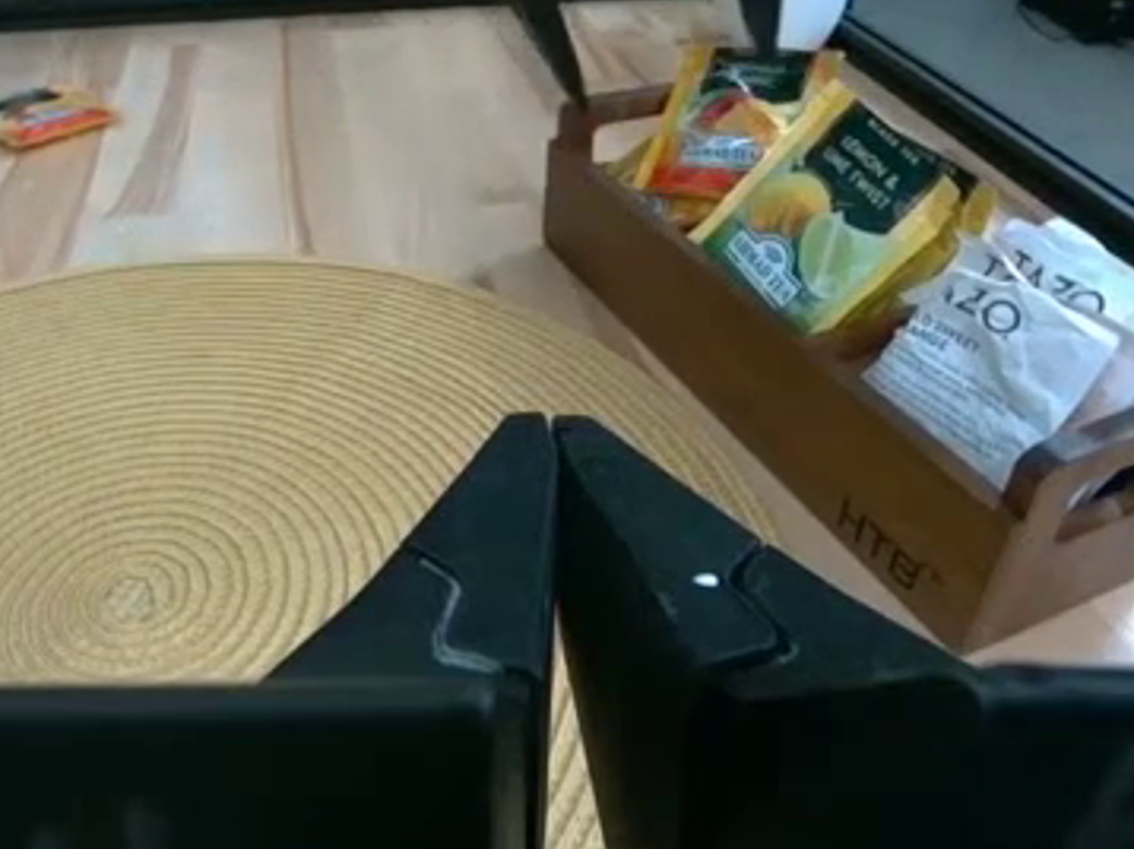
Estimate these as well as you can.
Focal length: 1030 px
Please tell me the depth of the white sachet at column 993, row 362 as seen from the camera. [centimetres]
about 27.6 centimeters

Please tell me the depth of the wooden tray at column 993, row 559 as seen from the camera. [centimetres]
about 25.8 centimeters

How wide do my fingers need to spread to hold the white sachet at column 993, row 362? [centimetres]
about 5.3 centimeters

